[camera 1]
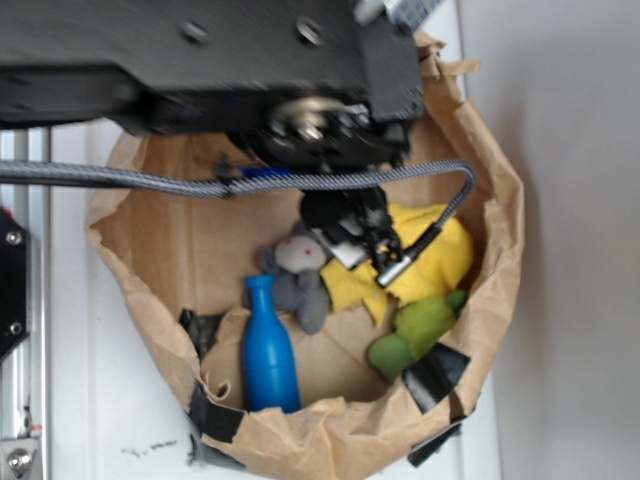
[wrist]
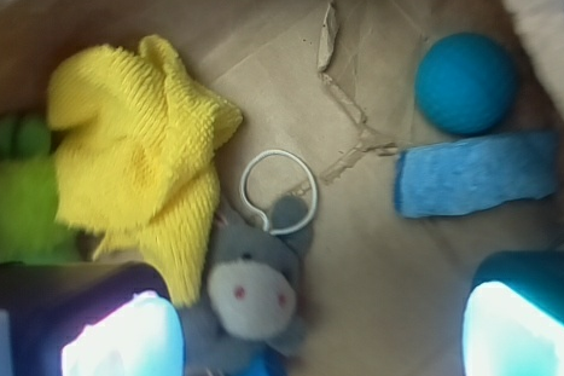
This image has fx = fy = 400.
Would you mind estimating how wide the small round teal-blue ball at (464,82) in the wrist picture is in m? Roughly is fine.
0.04 meters

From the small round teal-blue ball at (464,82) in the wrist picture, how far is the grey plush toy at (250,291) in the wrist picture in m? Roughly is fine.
0.11 meters

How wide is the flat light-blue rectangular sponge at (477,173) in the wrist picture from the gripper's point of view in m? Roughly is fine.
0.03 meters

